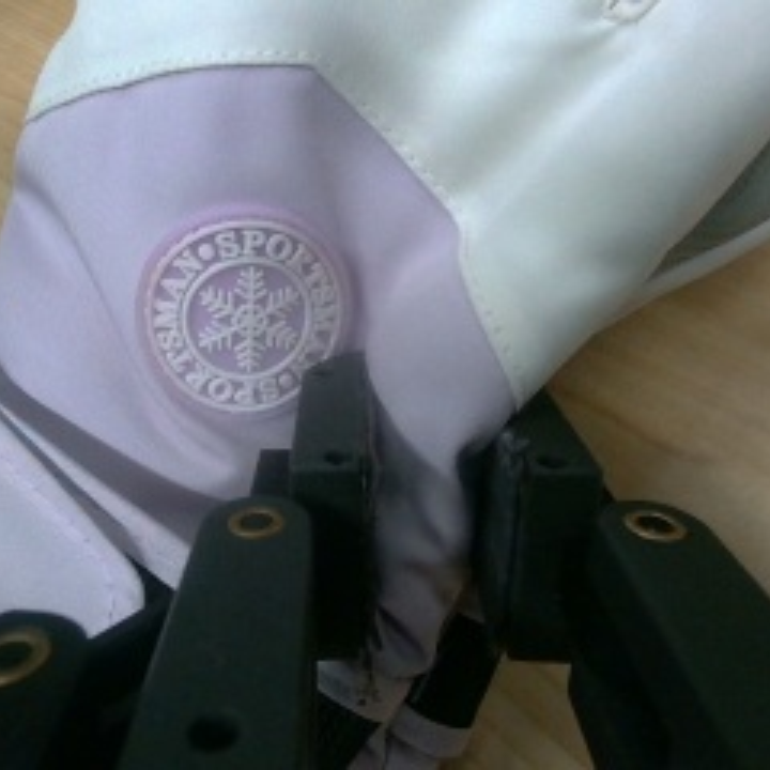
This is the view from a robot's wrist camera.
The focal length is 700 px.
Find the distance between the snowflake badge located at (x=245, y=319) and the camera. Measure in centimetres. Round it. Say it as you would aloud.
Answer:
nine centimetres
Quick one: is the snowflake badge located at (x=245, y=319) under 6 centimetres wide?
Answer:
yes
